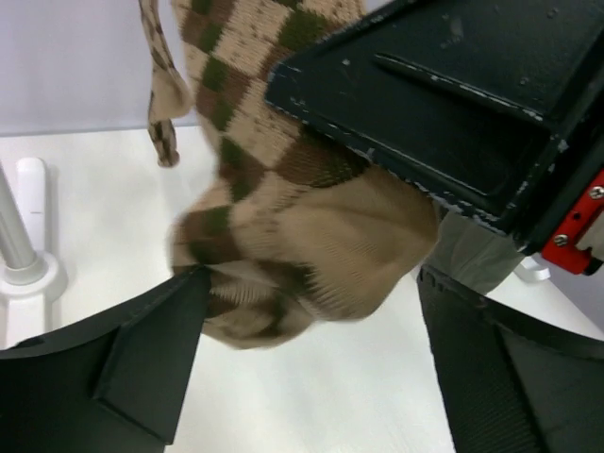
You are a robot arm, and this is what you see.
The range from the camera to the spot at pixel (x=177, y=295) is 0.119 meters.
From the camera's viewpoint, the closer of the spot at pixel (x=271, y=394) and the spot at pixel (x=150, y=418) is the spot at pixel (x=150, y=418).
distance from the spot at pixel (x=177, y=295) to the spot at pixel (x=247, y=269) is roughly 0.025 meters
The spot at pixel (x=19, y=48) has a depth from the camera of 0.480 meters.
